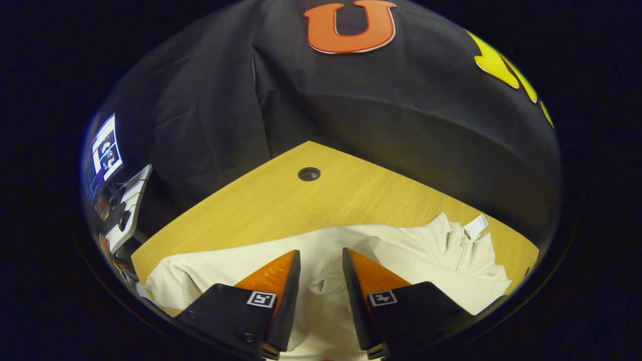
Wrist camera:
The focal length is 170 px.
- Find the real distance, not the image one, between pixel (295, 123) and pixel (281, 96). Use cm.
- Approximately 13.8 cm.
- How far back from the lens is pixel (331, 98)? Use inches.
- It's 15.5 in away.
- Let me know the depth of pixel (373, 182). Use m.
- Depth: 0.379 m.
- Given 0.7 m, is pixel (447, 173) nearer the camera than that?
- Yes
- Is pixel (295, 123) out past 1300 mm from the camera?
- No
